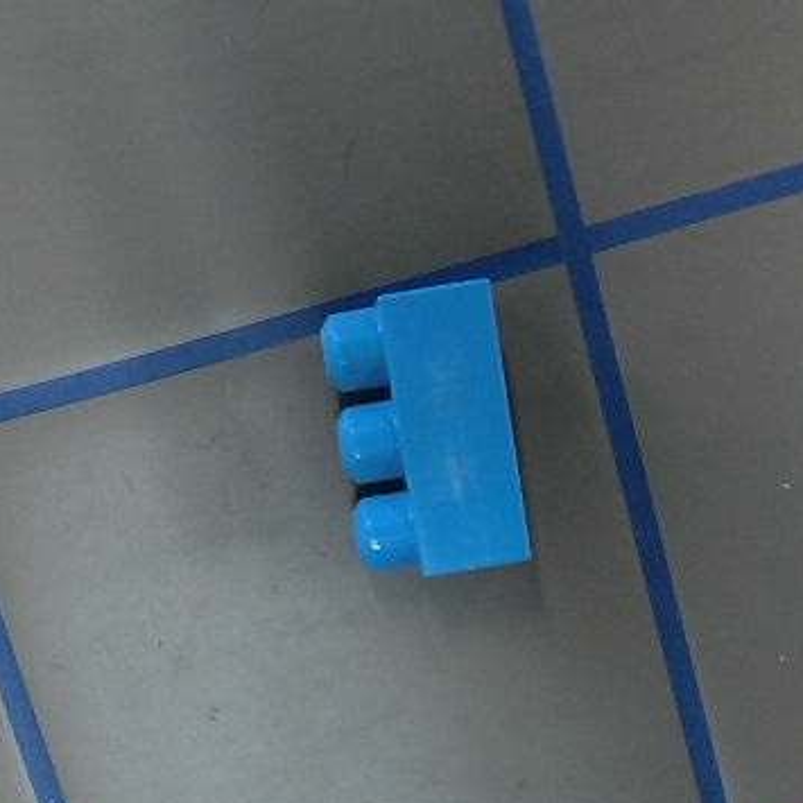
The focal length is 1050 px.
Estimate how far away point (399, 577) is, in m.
0.388
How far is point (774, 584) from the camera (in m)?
0.395
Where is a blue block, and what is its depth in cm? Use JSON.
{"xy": [442, 439], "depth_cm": 35.1}
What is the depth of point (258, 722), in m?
0.391
